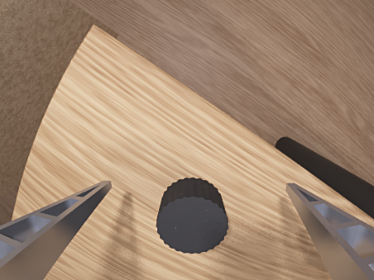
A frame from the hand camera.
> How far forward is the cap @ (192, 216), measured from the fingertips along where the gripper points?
7 mm
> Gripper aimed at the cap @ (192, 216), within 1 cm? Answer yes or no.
no
